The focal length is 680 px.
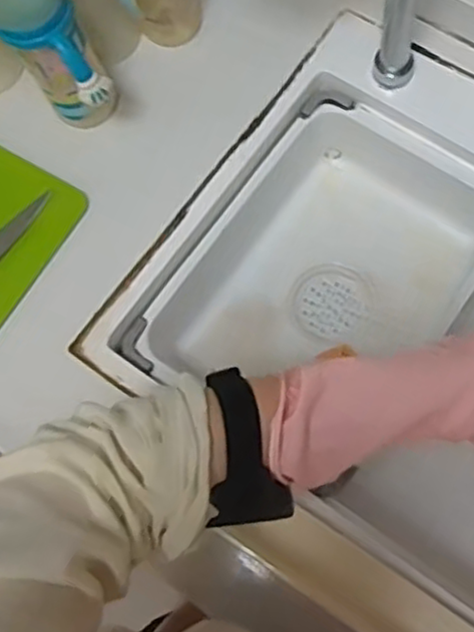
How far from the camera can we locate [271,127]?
699 millimetres

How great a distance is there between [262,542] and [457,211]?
1.410ft

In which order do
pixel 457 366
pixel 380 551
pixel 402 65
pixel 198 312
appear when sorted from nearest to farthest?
1. pixel 457 366
2. pixel 380 551
3. pixel 402 65
4. pixel 198 312

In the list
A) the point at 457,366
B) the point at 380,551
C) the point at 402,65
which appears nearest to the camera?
the point at 457,366

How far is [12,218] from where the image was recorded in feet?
2.271

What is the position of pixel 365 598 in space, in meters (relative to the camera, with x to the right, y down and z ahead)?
(0.108, 0.235, 0.565)

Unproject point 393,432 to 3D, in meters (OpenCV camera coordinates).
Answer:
(0.099, 0.073, 0.421)

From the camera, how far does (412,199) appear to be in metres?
0.778

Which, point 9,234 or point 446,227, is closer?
point 9,234

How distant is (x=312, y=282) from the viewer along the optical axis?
76.9cm

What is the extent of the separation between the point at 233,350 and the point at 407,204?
26.3cm

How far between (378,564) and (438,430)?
0.189 metres

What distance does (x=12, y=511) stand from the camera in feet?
1.104

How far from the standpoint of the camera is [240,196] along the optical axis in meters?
0.707

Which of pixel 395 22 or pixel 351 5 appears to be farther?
pixel 351 5

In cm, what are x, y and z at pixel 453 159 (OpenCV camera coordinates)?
(22.6, -16.3, 68.8)

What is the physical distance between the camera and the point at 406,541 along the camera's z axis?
0.828 meters

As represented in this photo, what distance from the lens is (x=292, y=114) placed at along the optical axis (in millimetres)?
707

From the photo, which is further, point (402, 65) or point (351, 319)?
point (351, 319)

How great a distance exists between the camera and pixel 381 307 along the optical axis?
0.759 meters

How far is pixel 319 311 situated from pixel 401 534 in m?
0.303

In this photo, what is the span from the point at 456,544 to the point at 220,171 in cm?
51.9

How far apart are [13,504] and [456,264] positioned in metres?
0.559
